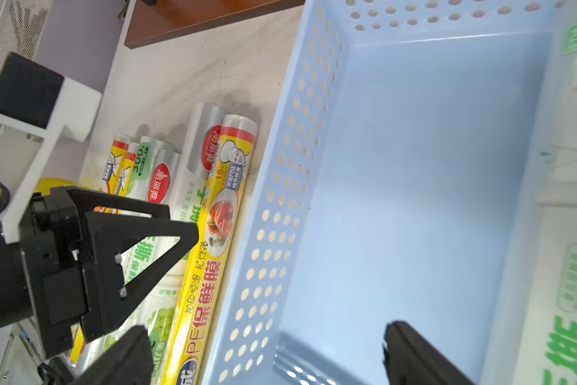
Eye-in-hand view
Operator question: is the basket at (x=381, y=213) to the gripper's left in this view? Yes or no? No
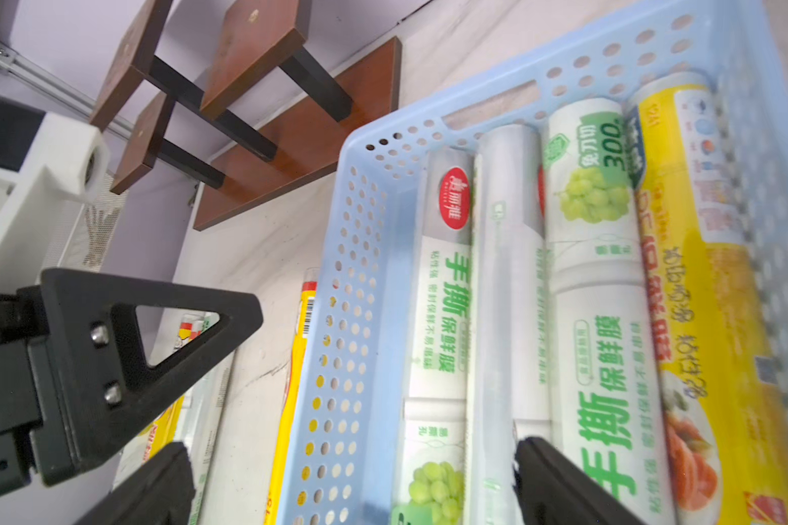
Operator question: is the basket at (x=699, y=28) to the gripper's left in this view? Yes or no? No
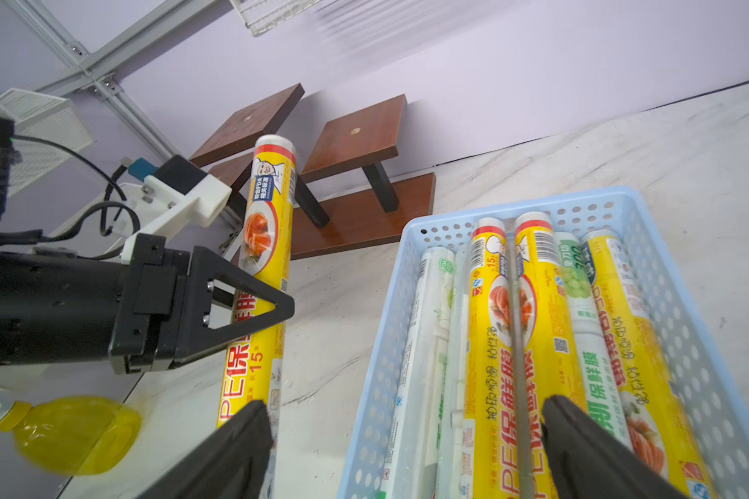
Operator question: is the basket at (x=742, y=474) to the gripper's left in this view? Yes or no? No
